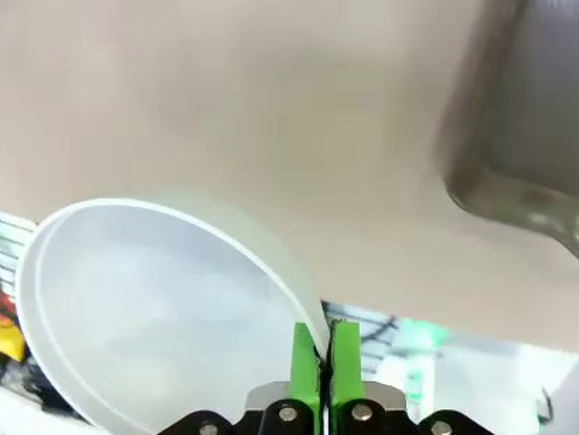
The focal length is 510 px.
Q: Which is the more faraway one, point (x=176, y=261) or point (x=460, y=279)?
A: point (x=460, y=279)
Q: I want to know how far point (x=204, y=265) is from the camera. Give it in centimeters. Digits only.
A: 16.4
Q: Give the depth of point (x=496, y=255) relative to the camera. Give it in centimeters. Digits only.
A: 34.2
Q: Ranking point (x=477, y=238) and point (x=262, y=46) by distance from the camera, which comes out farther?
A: point (x=477, y=238)
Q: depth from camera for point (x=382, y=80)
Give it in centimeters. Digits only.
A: 28.8
